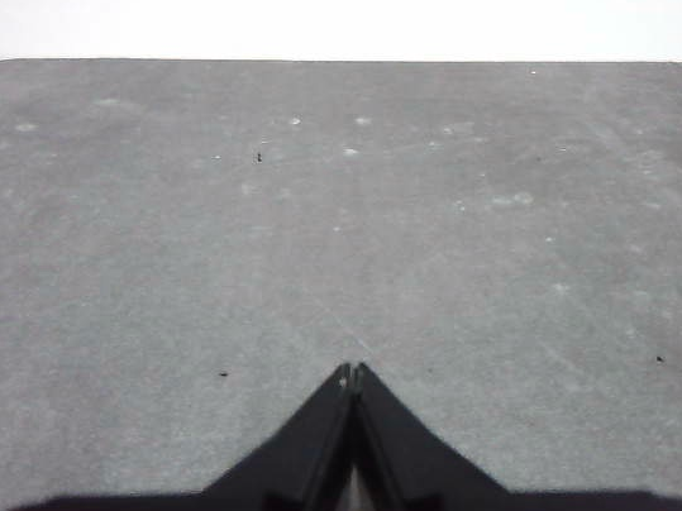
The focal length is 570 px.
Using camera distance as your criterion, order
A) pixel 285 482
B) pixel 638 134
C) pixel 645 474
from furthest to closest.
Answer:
pixel 638 134, pixel 645 474, pixel 285 482

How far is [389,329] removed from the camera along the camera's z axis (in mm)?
301

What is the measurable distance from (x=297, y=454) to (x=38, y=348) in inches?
9.58

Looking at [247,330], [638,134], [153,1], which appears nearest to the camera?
[247,330]

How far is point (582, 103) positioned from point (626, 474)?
0.46 m

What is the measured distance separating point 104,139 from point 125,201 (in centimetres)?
11.6

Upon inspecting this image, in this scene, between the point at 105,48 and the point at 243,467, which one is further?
the point at 105,48

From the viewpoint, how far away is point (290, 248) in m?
0.36

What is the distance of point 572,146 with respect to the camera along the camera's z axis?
1.659 feet

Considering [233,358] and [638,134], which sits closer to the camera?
[233,358]

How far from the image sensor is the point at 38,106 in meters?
0.55

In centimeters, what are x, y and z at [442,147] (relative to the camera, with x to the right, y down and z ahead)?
(8.8, -9.4, 49.8)

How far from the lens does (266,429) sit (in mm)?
247

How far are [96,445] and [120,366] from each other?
4.6 cm

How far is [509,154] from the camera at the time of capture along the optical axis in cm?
48.8

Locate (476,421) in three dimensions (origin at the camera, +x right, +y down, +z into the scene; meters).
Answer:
(0.060, 0.074, 0.252)

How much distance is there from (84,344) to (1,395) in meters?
0.04

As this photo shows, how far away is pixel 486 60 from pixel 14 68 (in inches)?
21.35

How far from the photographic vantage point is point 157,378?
27.0cm

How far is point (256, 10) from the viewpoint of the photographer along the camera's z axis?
666mm

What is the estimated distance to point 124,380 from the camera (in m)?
0.27

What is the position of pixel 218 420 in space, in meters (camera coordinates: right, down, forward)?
(-0.054, 0.072, 0.251)
